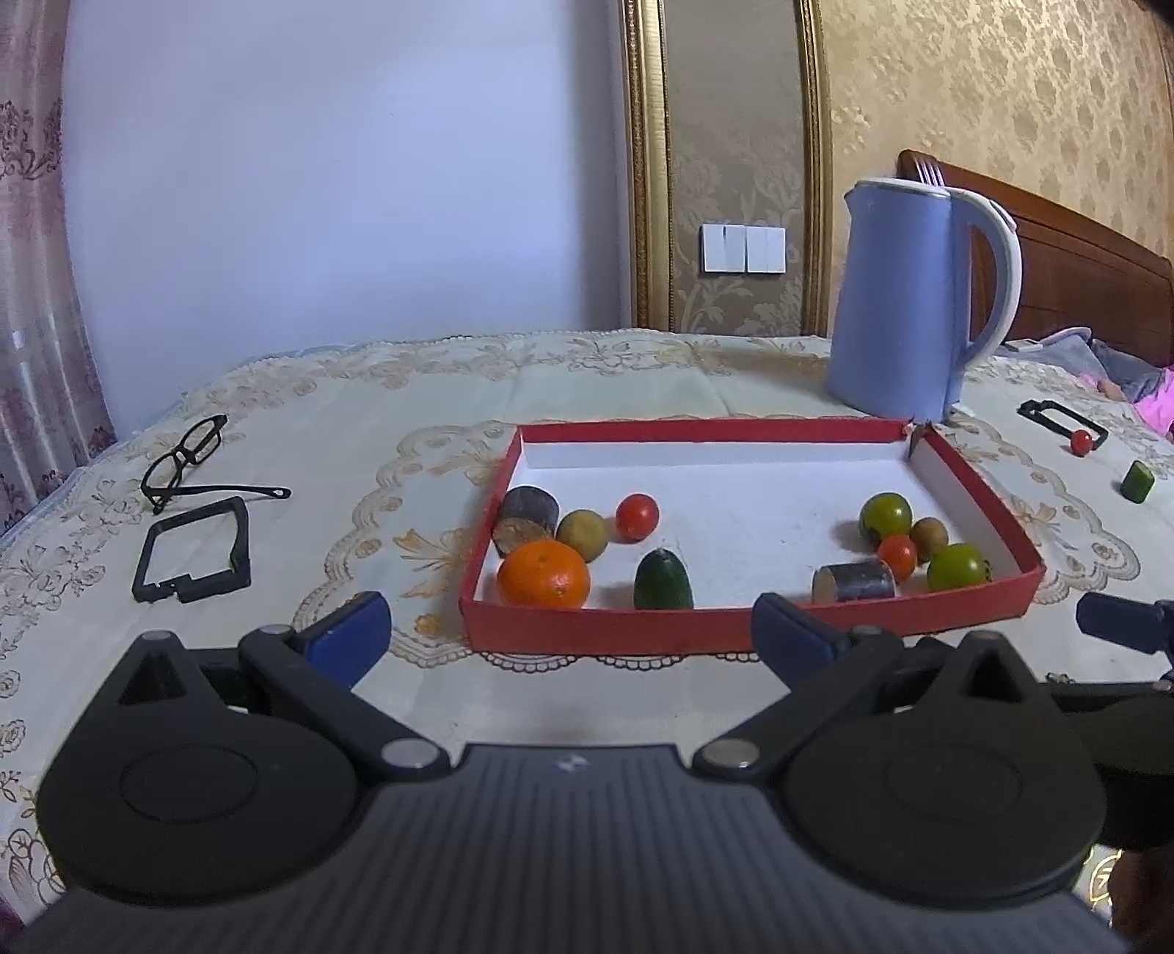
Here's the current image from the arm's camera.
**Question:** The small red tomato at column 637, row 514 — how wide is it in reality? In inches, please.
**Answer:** Probably around 1.0 inches.

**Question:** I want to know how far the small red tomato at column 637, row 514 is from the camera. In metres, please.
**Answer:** Its depth is about 0.310 metres.

